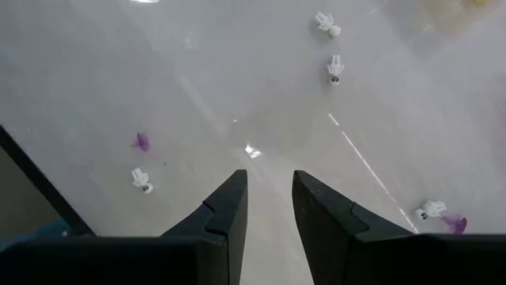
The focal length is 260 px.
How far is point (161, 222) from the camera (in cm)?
33.4
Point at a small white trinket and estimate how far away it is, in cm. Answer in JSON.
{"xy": [141, 177], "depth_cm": 32.3}
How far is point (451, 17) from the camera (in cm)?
28.8
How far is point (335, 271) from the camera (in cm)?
7.1
